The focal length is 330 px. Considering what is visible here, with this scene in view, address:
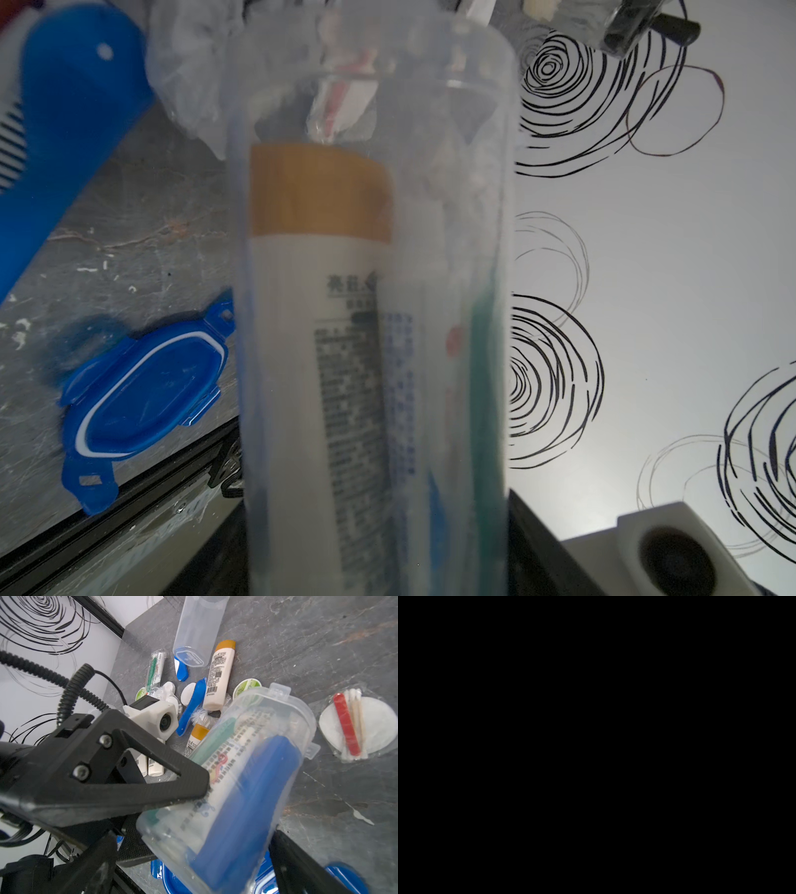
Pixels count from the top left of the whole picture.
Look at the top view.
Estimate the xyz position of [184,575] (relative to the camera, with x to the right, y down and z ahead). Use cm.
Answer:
(-4.2, 5.1, 6.2)

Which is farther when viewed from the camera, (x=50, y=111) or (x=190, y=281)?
(x=190, y=281)

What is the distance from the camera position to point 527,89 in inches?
22.38

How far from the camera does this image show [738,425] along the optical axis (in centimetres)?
54.3

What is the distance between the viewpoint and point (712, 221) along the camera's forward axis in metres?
0.53

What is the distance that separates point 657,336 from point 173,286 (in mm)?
662

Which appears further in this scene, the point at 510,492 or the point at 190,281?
the point at 190,281

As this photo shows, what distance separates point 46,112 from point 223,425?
27.0 cm

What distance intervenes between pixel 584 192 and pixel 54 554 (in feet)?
2.30

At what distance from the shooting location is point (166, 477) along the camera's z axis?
9.85 inches

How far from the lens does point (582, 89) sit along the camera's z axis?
55.1 cm

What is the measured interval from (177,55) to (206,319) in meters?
0.13

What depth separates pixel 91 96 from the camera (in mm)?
79

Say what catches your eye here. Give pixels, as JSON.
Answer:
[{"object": "printed tube", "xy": [399, 386]}]

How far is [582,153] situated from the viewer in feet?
1.84

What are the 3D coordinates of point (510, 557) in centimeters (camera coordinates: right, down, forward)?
(2.5, 5.3, 7.4)

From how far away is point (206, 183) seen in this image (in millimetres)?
137

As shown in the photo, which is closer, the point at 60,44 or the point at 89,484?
the point at 60,44
